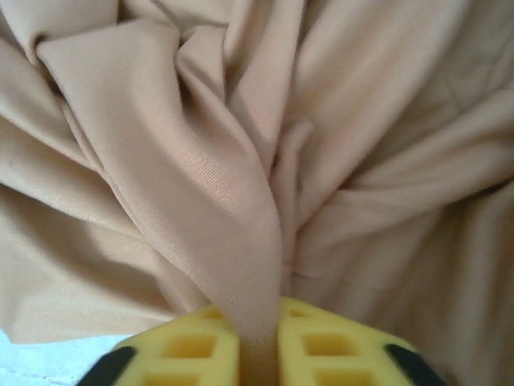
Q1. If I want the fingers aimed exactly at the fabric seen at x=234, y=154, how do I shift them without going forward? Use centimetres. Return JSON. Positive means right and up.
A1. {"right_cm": -0.7, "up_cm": 4.3}

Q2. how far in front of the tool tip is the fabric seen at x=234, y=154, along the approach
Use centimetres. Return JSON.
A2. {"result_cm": 1.6}

